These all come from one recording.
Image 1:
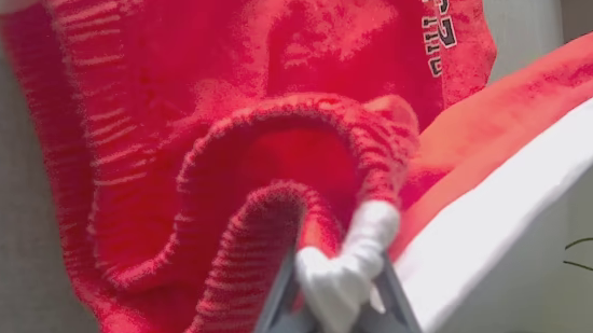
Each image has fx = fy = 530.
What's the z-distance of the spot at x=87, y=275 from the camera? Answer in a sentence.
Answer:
In camera coordinates, the spot at x=87, y=275 has a depth of 140 mm.
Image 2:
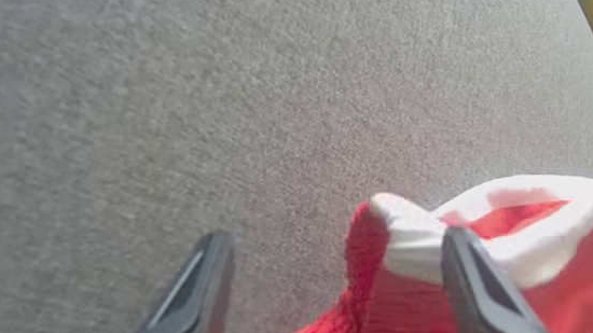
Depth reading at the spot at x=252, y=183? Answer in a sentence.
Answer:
The picture puts the spot at x=252, y=183 at a depth of 124 mm.
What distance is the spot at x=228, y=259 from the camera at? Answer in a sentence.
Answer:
The distance between the lens and the spot at x=228, y=259 is 97 mm.
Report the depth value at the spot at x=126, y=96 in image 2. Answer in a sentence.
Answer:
The distance from the camera to the spot at x=126, y=96 in image 2 is 104 mm.
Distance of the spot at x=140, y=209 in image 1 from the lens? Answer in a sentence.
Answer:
The spot at x=140, y=209 in image 1 appears at a camera distance of 139 mm.
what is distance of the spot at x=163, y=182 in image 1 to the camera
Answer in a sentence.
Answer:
Seen from the camera, the spot at x=163, y=182 in image 1 lies at a depth of 142 mm.
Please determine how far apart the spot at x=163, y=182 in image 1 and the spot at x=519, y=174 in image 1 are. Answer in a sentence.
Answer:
Taking depth into account, the spot at x=163, y=182 in image 1 and the spot at x=519, y=174 in image 1 are 98 mm apart.
